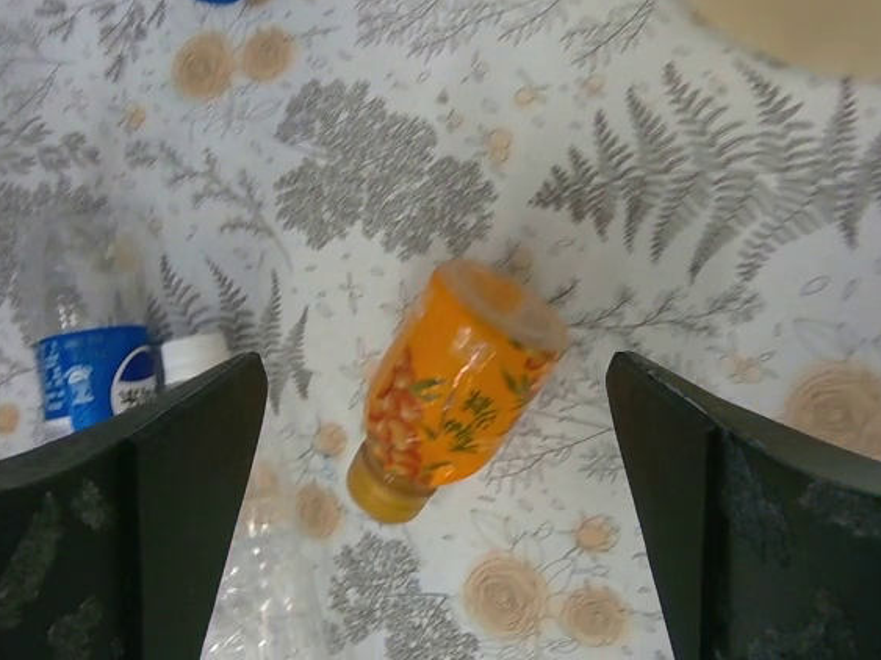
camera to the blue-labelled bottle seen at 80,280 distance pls The range from the camera to the blue-labelled bottle seen at 80,280 is 365 millimetres.
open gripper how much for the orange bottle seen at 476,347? The orange bottle seen at 476,347 measures 59 millimetres across.
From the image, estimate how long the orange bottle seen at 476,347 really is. The overall length of the orange bottle seen at 476,347 works out to 123 millimetres.
